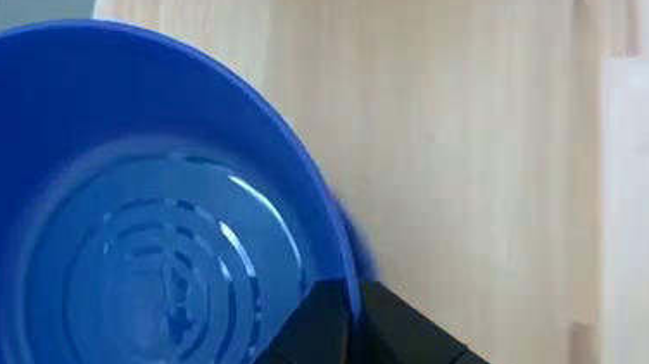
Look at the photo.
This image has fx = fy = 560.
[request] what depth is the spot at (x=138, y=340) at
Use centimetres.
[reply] 14.1 centimetres
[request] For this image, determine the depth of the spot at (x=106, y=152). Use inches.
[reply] 5.7 inches
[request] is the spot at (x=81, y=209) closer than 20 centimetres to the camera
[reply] yes
